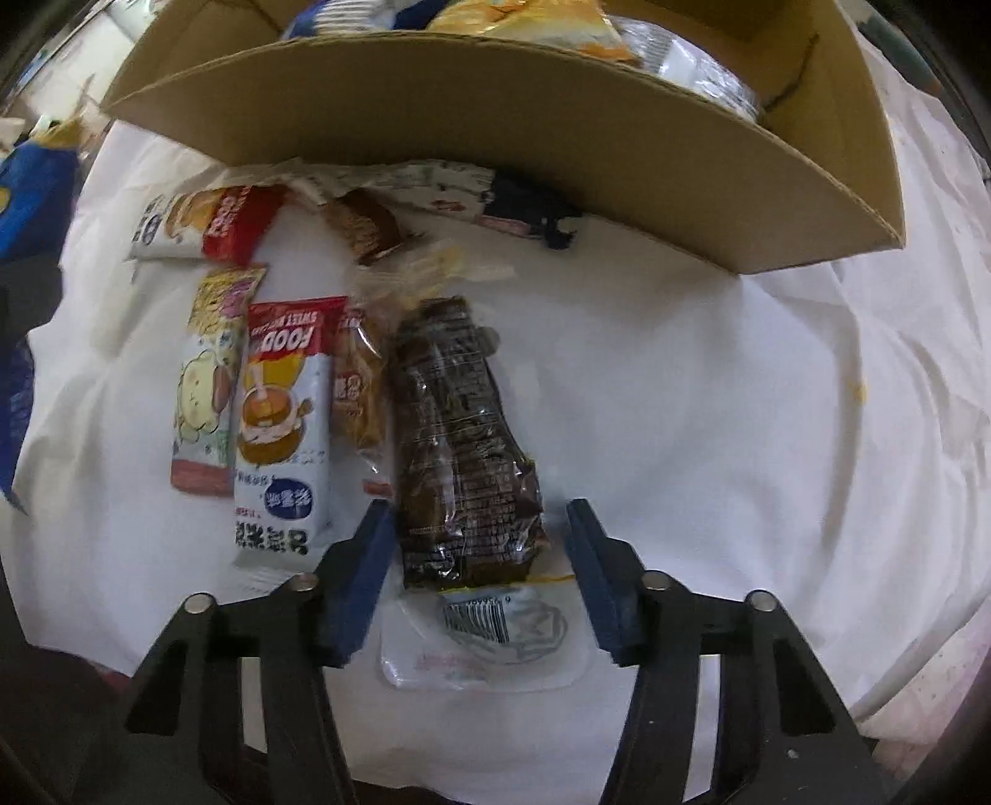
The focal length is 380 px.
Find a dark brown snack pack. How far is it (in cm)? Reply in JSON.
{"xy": [469, 493], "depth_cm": 10.6}
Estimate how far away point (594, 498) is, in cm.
11.6
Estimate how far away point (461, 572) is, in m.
0.103
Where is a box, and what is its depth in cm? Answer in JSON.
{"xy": [552, 124], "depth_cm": 7.7}
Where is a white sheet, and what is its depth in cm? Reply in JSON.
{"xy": [786, 431], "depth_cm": 11.4}
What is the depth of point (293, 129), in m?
0.100
